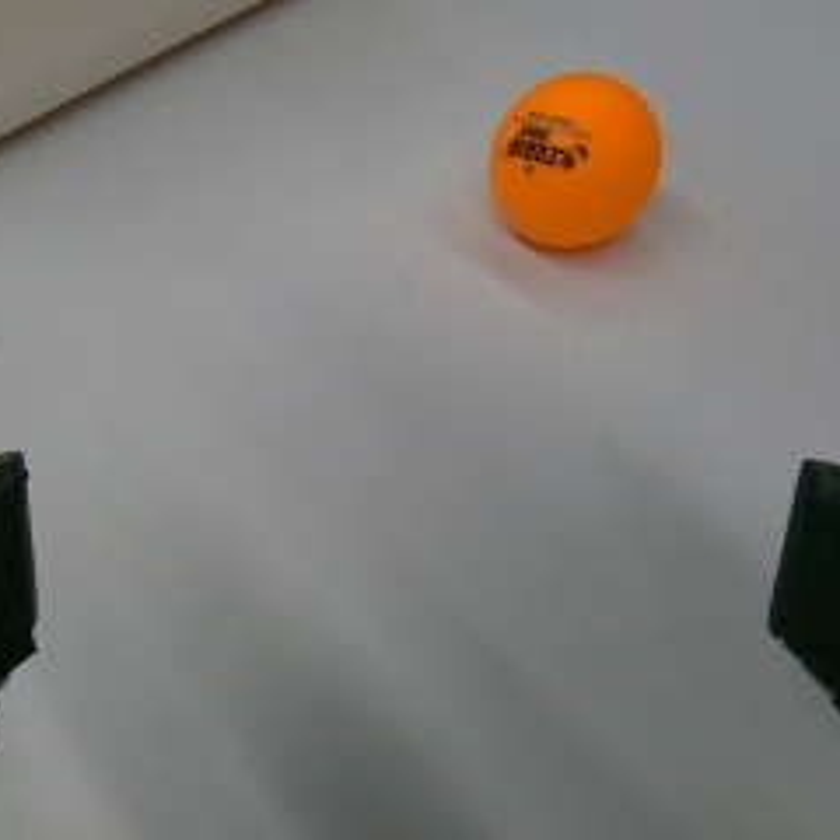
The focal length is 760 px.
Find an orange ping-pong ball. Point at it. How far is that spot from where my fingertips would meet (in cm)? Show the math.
Where the fingertips would meet: at (384, 464), depth ≈ 11.2 cm
Orange ping-pong ball: at (575, 148), depth ≈ 16.7 cm
Forward = object depth - fingertip depth = 16.7 - 11.2 = 5.5 cm
Right of the fingertips ≈ 4.7 cm
Down from the fingertips ≈ -6.6 cm
Total distance = sqrt(forward^2 + right^2 + down^2) = sqrt(5.5^2 + 4.7^2 + (-6.6)^2) = 9.8 cm
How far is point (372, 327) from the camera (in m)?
0.186
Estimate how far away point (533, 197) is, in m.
0.176
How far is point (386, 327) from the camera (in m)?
0.186
